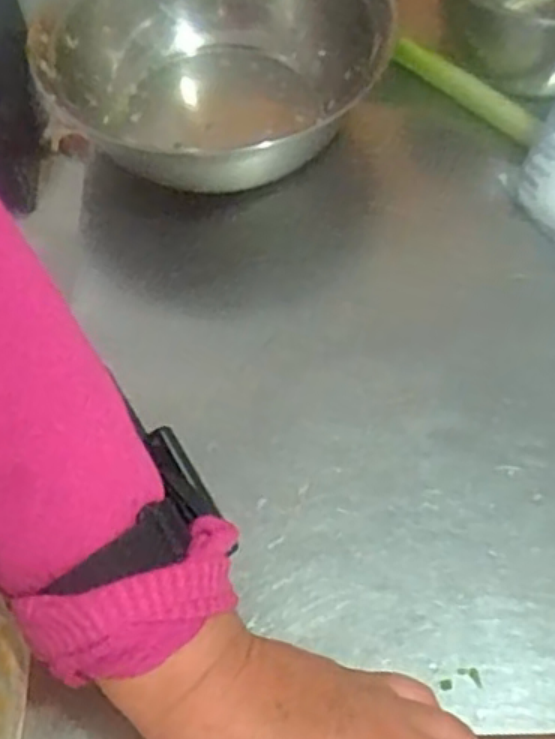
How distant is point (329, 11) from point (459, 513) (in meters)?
0.416

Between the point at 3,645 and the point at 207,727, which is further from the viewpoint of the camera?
the point at 3,645

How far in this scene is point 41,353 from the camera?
31.0cm

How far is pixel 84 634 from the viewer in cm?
30.2

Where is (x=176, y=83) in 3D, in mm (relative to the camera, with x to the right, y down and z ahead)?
(-88, -243, 727)

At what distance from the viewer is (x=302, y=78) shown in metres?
0.737

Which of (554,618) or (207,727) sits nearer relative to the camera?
(207,727)

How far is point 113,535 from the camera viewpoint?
31.3 centimetres

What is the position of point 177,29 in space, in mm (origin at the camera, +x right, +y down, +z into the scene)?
(-83, -278, 702)

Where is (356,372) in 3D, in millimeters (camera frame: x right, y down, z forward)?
(52, 3, 566)

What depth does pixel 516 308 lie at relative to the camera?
597 mm

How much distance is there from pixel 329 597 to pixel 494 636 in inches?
3.68

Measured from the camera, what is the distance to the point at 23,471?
301 millimetres

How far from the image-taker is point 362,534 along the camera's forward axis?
506 millimetres

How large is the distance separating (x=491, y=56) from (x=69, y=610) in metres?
0.574

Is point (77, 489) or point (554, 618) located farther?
point (554, 618)

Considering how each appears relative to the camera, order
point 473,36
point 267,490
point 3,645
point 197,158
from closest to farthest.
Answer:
1. point 3,645
2. point 267,490
3. point 197,158
4. point 473,36

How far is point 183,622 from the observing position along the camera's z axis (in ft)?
1.028

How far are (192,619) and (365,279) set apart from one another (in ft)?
1.180

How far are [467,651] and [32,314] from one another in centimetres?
30.7

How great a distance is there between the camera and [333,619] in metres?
0.476

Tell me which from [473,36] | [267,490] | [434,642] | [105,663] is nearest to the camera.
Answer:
[105,663]

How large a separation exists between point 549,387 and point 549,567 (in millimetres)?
123
